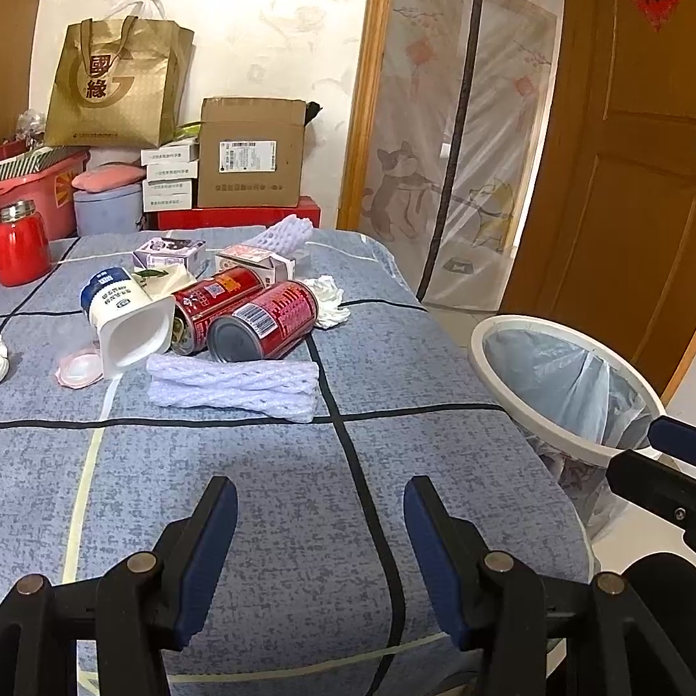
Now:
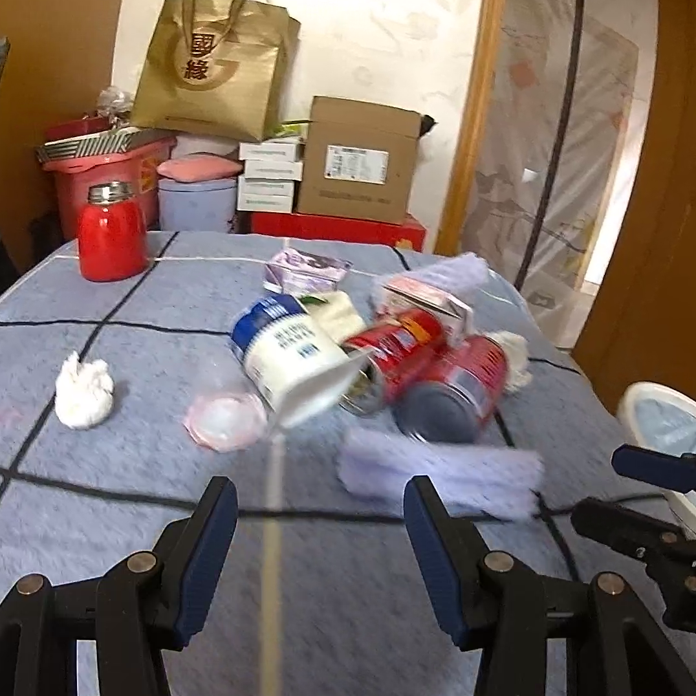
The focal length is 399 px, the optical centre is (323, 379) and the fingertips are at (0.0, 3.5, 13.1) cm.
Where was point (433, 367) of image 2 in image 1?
[230, 307]
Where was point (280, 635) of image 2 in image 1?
[87, 502]
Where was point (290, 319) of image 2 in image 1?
[115, 284]
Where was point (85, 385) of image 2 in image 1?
out of view
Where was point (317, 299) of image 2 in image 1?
[158, 272]
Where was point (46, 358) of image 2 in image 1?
out of view
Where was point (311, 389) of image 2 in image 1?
[135, 335]
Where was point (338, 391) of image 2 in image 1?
[163, 337]
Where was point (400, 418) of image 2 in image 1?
[214, 351]
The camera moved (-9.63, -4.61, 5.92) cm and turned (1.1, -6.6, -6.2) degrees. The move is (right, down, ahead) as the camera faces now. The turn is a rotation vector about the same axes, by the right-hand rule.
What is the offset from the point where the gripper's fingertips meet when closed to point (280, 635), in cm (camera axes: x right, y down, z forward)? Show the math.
In image 1: (87, 502)
Lens distortion: too large to triangulate
Depth by eye ≈ 13.6 cm
Right of the camera ≈ -1.7 cm
Down from the camera ≈ 10.3 cm
Offset = (right, down, depth) - fingertips = (-1.7, 10.3, 13.6) - (0.0, 3.5, 13.1) = (-1.7, 6.8, 0.5) cm
Would closing now pinch that exact spot? no
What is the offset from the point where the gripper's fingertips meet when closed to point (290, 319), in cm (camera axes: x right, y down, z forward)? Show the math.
In image 1: (115, 284)
Lens distortion: too large to triangulate
Depth by eye ≈ 21.5 cm
Right of the camera = (x - centre x) · depth / focal length = (290 - 323) · 21.5 / 399 = -1.8 cm
Down from the camera = (y - centre y) · depth / focal length = (319 - 379) · 21.5 / 399 = -3.2 cm
Offset = (right, down, depth) - fingertips = (-1.8, -3.2, 21.5) - (0.0, 3.5, 13.1) = (-1.8, -6.7, 8.4) cm
Would closing now pinch that exact spot? no
